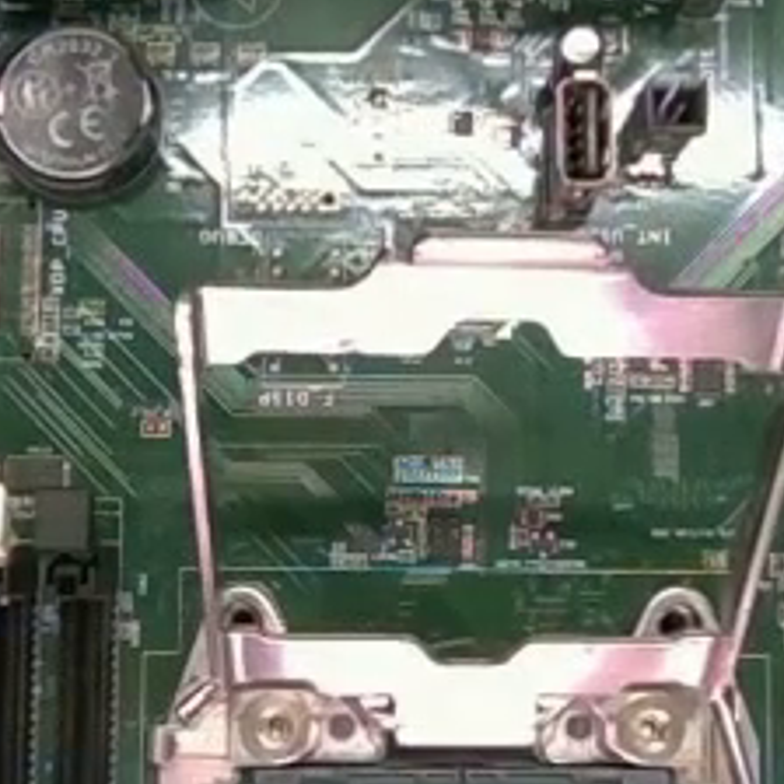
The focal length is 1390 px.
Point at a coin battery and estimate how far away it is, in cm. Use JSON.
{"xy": [57, 117], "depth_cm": 17.8}
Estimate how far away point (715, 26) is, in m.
0.187
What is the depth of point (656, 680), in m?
0.175
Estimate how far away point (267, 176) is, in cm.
18.4
